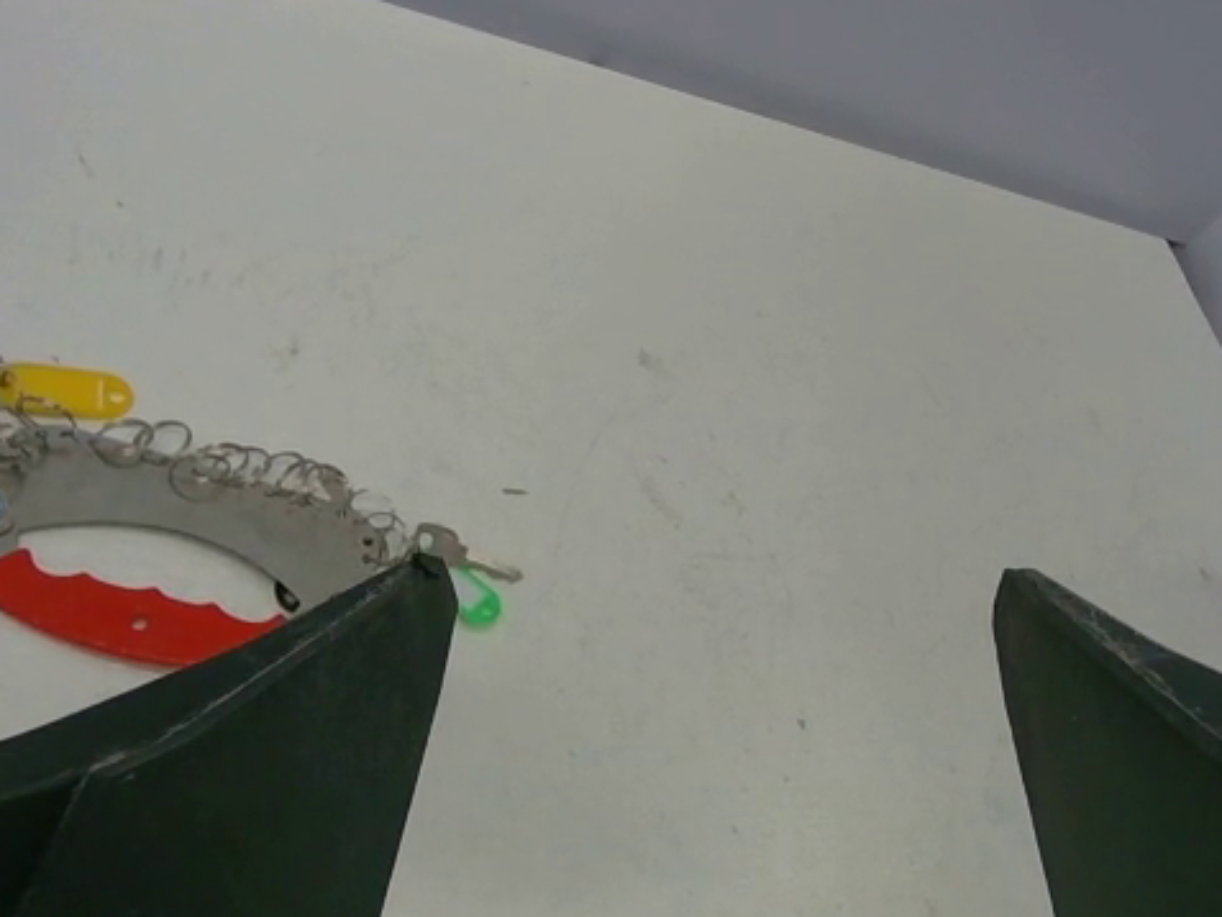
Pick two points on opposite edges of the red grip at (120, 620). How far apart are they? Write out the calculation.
Physical span ≈ 2.5 cm
Edges: (111, 655), (128, 591)
Apparent span = √((128 - 111)² + (655 - 591)²) = 66 px
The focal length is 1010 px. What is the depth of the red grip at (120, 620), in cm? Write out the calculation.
Depth = focal length × physical span / apparent span = 1010 × 2.5 / 66 = 38.3 cm
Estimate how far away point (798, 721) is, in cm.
51.0
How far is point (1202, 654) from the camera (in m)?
0.699
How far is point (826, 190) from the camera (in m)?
0.763
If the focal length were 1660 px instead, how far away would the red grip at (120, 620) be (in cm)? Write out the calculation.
Depth = focal length × physical span / apparent span = 1660 × 2.5 / 66 = 62.9 cm
